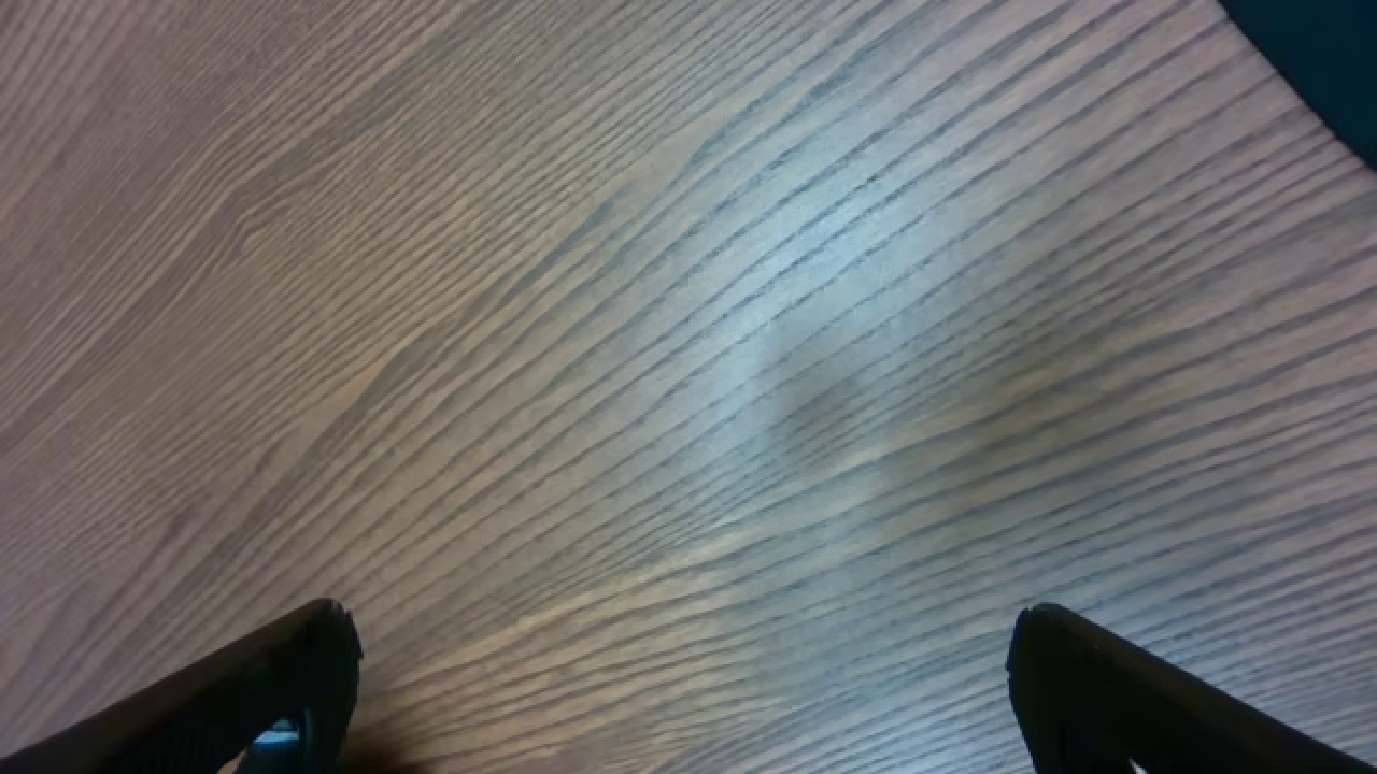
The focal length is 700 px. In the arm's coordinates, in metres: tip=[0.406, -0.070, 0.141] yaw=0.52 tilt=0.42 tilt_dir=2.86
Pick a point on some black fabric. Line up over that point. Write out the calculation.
Black fabric: at (1326, 74)
Where the gripper would land: (813, 432)
Offset right in the image ≈ 0.130 m
Offset up in the image ≈ 0.106 m
Image right, in the arm's axes = (cos(yaw), sin(yaw)) = (cos(0.52), sin(0.52)) = (0.868, 0.497)
Image up, in the arm's axes = (-sin(yaw), cos(yaw)) = (-0.497, 0.868)
Move = offset right × image right + offset up × image up = 0.130 × (0.868, 0.497) + 0.106 × (-0.497, 0.868) = (0.060, 0.157) m
Goal = tip + move = (0.406, -0.070) + (0.060, 0.157) = (0.466, 0.087) m
Distance to move = √(0.060² + 0.157²) = 0.168 m
Lined up before the move (within 0.02 m)? 0.168 ≥ 0.02, so no
